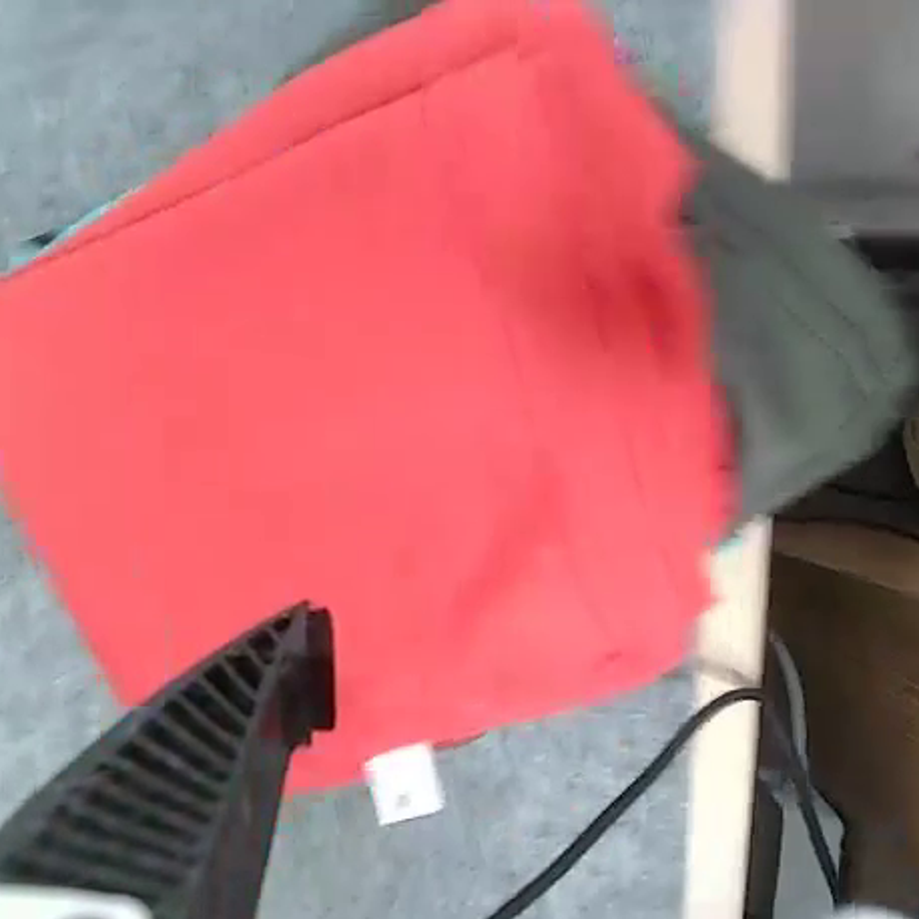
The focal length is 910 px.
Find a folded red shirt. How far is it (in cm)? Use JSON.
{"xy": [370, 402], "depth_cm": 22.2}
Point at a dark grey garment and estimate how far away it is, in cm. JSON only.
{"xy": [791, 342], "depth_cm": 22.3}
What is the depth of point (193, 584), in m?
0.236
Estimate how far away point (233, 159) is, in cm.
22.1
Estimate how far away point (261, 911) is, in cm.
27.0
